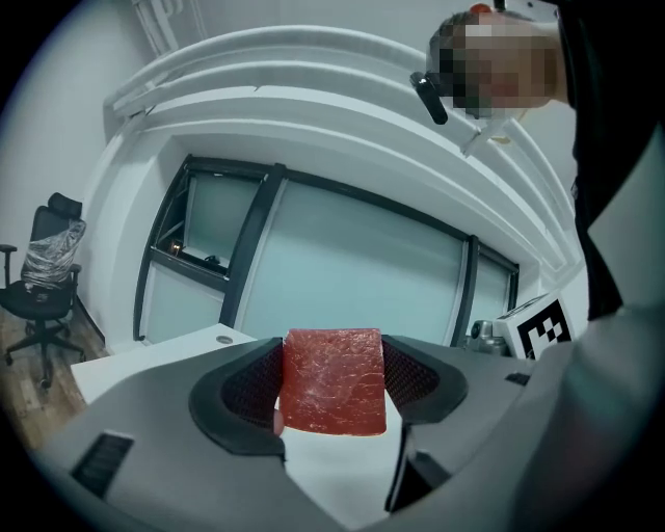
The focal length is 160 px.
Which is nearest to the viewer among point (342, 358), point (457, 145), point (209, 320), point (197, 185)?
point (342, 358)

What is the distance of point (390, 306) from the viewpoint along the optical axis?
3.302 feet

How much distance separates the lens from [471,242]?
1059 millimetres

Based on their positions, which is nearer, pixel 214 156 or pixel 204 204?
pixel 214 156

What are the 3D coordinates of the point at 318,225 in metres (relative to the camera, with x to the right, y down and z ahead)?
(-0.090, -0.254, 1.017)

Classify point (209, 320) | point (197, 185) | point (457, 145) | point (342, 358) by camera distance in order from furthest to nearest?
1. point (197, 185)
2. point (209, 320)
3. point (457, 145)
4. point (342, 358)

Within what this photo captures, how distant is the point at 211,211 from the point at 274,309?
3.161 feet

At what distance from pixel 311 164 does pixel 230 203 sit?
2.302ft

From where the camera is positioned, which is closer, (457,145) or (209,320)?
(457,145)

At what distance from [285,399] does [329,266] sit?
3.045ft

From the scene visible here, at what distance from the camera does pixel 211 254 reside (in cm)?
114.4

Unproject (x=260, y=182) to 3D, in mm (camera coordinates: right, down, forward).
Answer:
(-502, -575, 969)

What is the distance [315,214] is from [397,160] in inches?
23.98

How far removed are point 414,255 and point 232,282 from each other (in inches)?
48.09

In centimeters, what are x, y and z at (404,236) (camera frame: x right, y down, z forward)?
(52.8, -20.4, 107.3)

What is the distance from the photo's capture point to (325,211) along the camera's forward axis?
1033 mm

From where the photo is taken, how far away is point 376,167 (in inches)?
30.50

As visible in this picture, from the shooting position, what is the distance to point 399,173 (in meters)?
0.757

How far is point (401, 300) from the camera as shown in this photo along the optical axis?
1.019m

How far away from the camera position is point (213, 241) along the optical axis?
1119 mm

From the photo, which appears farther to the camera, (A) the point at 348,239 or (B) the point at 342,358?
(A) the point at 348,239

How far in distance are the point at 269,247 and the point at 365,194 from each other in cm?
73.8

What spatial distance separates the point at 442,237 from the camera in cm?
110.9
